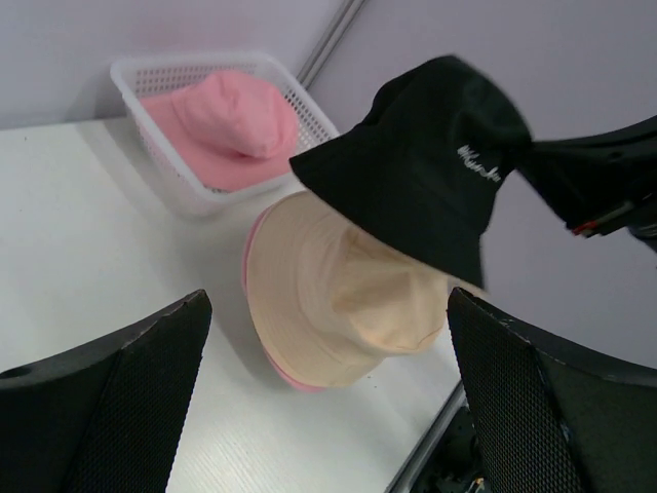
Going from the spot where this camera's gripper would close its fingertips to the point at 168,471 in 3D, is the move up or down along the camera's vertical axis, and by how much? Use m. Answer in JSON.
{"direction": "down", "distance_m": 0.045}

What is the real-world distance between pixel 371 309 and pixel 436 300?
0.085m

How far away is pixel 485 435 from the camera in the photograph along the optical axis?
4.46 inches

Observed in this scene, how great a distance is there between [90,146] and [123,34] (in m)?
0.164

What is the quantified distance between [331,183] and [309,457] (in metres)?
0.395

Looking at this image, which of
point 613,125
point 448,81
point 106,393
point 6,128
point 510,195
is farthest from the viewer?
point 510,195

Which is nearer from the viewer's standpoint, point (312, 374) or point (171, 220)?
point (312, 374)

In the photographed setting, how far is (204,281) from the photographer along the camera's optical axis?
1.893 feet

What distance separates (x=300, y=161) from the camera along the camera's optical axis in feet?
1.097

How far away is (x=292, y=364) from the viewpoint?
0.486 m

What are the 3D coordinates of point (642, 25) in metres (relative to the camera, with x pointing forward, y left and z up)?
(0.564, -0.439, 0.317)

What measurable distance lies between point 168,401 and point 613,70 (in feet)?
2.455

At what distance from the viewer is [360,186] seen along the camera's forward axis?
0.998 ft

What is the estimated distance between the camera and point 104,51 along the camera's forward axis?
536mm

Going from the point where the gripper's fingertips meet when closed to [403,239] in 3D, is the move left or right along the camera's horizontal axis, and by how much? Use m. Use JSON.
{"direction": "right", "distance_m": 0.054}

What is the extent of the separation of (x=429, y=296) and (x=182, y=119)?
0.446m

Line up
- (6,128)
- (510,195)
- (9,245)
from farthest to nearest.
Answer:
(510,195)
(6,128)
(9,245)

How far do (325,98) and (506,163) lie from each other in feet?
2.204

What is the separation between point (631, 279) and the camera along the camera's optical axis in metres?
0.683

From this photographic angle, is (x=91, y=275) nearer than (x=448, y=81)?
No

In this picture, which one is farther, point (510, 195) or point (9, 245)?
point (510, 195)

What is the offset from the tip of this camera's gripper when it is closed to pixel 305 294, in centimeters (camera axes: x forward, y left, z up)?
(30.6, 2.8, -3.3)

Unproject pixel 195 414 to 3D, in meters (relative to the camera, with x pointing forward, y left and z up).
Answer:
(0.481, 0.165, -0.199)

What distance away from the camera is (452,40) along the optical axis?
2.370 ft

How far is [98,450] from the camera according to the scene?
0.254 ft

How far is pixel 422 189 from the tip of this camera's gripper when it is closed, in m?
0.173

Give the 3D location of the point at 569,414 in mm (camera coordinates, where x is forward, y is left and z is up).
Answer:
(73, -43, -30)
